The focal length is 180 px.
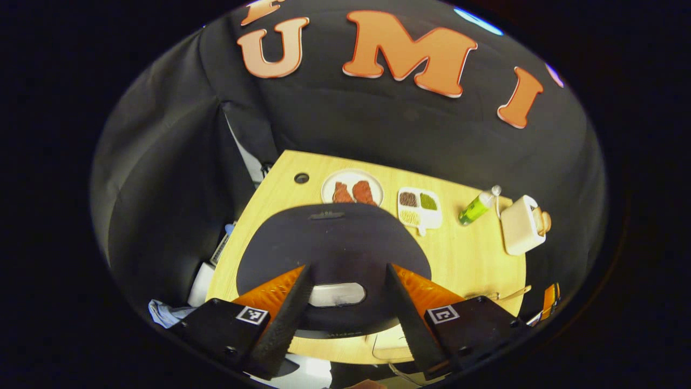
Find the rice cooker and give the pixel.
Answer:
(332, 254)

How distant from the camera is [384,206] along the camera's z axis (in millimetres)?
539

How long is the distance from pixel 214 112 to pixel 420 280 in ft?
3.33

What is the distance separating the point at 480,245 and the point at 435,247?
217 millimetres

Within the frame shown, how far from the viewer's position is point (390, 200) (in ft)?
1.83

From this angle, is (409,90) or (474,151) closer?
(409,90)

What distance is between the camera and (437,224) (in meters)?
0.49

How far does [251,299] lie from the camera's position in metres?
0.08

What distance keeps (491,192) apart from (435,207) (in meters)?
0.21

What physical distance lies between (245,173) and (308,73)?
897mm

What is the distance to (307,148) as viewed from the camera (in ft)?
2.48

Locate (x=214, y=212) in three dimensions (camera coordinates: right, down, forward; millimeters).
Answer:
(-789, 109, 800)

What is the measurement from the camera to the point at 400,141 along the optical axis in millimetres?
554

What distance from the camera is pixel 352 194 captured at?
1.874ft

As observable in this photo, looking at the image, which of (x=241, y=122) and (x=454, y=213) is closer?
(x=454, y=213)

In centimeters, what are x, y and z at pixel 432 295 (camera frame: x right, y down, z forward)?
(5.8, 7.5, 8.7)

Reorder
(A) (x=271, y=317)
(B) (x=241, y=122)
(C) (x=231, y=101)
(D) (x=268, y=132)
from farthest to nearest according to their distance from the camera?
(D) (x=268, y=132) > (B) (x=241, y=122) > (C) (x=231, y=101) > (A) (x=271, y=317)

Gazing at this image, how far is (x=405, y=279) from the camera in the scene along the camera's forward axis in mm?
120
